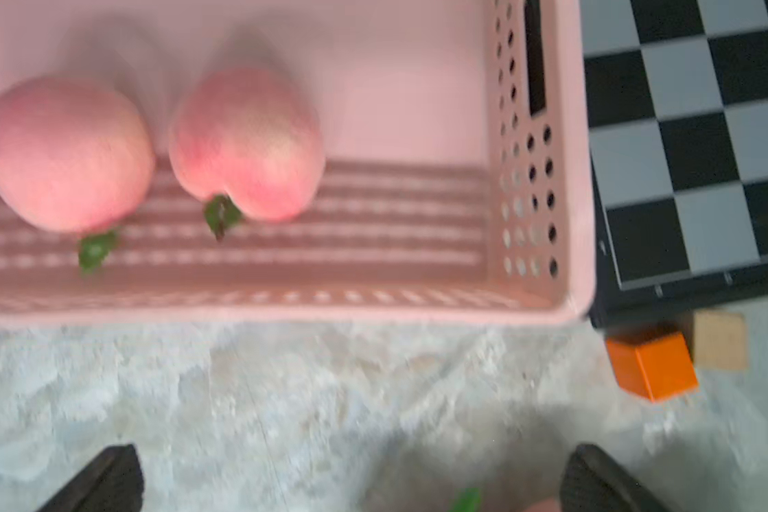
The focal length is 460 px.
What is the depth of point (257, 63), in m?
0.29
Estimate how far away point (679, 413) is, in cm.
28.2
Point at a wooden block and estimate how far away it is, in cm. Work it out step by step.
Position in the image: (719, 332)
Endpoints: (689, 340), (747, 340)
Apparent span = 747 − 689 = 58 px
Real span ≈ 3.3 cm
Depth = focal length × real span ÷ apparent span = 460 × 3.3 ÷ 58 = 26.2 cm
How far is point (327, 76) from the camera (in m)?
0.29
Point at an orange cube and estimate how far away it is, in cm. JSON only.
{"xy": [650, 364], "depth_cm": 25.5}
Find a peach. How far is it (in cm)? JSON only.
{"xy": [64, 149], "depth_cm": 21.1}
